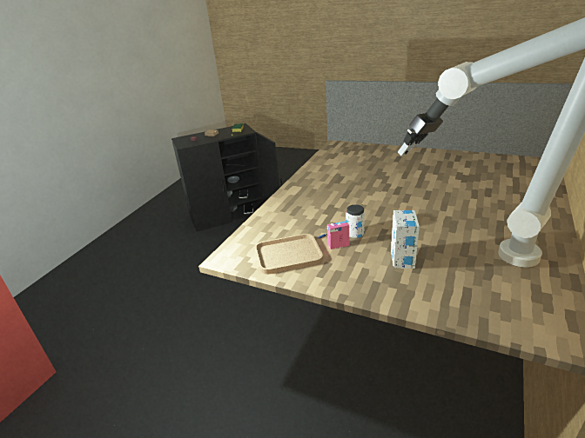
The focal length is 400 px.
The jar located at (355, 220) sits 1.42 meters from the camera.
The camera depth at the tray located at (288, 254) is 1.41 meters.
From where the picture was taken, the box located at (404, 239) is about 1.24 meters away.
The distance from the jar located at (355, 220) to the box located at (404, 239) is 0.23 meters.
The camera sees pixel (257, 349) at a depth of 2.08 meters.
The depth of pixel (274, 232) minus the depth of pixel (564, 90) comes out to -0.24 meters.
